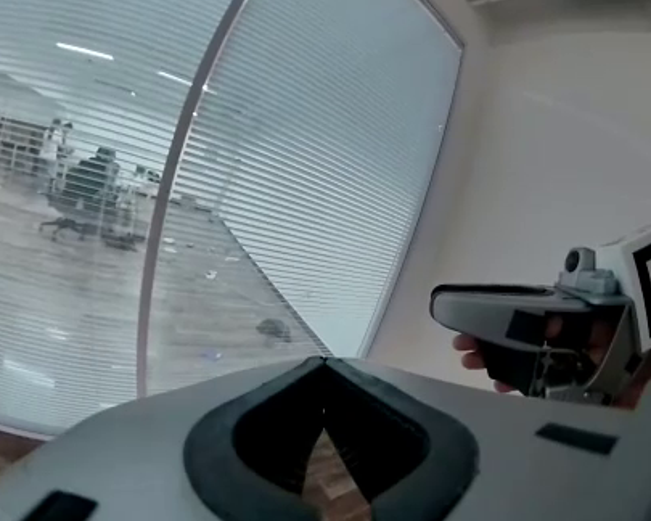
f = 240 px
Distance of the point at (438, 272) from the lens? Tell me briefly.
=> Approximately 120.1 cm.
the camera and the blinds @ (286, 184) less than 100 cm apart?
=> Yes.
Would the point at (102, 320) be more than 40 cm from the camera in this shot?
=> Yes.
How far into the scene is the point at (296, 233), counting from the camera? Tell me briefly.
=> Close to 89.1 cm.
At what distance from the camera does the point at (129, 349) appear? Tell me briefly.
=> 67.0 cm, roughly.
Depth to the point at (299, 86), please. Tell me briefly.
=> Its depth is about 70.2 cm.
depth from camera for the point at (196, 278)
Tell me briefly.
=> 74.1 cm from the camera.
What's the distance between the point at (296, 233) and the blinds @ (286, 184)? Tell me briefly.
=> approx 18.8 cm
